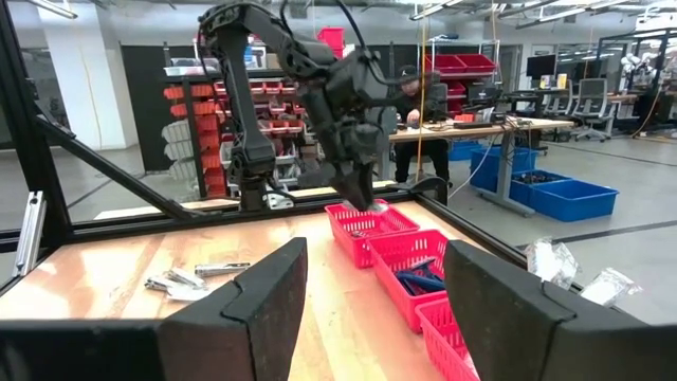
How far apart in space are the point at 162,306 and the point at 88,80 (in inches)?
210.07

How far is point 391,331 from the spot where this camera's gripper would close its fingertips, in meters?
0.308

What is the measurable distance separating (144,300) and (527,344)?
0.504 meters

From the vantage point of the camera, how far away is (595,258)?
6.862ft

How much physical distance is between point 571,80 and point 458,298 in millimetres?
6235

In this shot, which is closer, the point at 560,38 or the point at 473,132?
the point at 473,132

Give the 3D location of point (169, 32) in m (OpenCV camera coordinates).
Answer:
(-2.275, -2.126, 4.502)

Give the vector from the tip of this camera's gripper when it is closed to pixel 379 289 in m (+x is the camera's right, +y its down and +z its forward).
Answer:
(0.041, 0.112, 0.350)

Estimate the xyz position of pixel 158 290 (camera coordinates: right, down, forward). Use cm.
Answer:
(-25.6, 13.8, 47.5)

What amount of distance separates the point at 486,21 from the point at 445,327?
581.8cm

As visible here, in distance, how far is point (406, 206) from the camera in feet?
2.484

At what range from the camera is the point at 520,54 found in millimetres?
5097

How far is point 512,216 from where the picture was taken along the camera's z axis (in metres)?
2.825

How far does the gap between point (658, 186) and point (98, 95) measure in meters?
6.621

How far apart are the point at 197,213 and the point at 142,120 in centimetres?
349.6

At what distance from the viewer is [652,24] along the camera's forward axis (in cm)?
473.2

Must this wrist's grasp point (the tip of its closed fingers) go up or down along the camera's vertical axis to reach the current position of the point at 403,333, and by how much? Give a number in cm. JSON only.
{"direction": "down", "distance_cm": 13.8}

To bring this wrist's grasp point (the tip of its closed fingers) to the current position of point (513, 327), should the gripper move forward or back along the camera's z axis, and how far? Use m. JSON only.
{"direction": "back", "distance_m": 0.040}

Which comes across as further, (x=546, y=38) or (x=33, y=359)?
(x=546, y=38)

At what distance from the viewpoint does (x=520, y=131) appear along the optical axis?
9.480ft

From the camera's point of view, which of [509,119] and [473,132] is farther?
[509,119]

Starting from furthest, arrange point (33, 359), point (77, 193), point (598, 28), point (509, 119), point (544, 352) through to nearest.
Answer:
1. point (598, 28)
2. point (77, 193)
3. point (509, 119)
4. point (544, 352)
5. point (33, 359)

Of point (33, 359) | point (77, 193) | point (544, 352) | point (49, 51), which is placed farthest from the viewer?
point (49, 51)

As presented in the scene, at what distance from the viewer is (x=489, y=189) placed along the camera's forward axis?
3327mm

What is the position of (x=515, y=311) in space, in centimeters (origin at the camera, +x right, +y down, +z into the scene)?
(3.5, 2.4, 6.8)

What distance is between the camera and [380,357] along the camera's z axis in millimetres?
346

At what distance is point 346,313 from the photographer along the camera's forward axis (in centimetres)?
41.4
